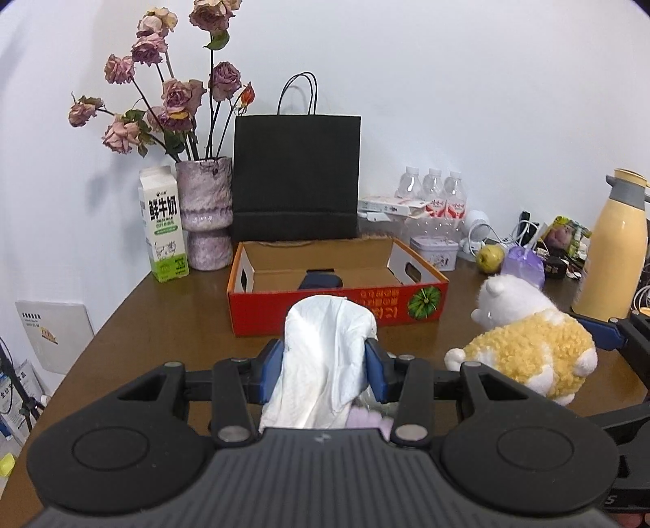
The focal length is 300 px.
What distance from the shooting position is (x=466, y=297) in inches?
21.78

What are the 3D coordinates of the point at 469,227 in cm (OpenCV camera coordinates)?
(38.2, -11.4, 72.3)

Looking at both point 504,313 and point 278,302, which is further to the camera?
point 278,302

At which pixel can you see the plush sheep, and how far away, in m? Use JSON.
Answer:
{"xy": [527, 349], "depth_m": 0.128}

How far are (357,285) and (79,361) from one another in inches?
20.33

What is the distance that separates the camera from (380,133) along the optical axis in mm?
678

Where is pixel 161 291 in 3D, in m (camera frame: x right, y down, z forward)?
(-0.324, 0.041, 0.544)

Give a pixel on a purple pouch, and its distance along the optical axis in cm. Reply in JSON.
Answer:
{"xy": [525, 265], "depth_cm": 55.6}

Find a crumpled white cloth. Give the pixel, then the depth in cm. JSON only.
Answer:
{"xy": [320, 361], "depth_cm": 13.8}

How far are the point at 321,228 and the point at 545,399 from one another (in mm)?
589

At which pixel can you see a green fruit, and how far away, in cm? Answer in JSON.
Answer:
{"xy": [489, 258], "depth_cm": 63.5}

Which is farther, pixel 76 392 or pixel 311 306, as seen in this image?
pixel 76 392

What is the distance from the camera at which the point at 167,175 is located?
1.786 feet

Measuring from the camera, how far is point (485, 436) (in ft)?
0.175

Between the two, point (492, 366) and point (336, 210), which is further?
point (336, 210)

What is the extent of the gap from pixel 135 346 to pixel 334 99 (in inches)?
25.79

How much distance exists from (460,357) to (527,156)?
2.892ft

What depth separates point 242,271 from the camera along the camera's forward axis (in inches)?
20.40

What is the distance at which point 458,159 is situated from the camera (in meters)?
0.718

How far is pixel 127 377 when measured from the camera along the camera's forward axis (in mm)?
319

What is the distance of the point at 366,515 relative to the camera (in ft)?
0.121

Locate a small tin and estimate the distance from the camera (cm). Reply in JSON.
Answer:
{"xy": [435, 252], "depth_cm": 65.9}

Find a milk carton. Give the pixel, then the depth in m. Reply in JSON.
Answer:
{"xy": [163, 226], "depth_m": 0.551}
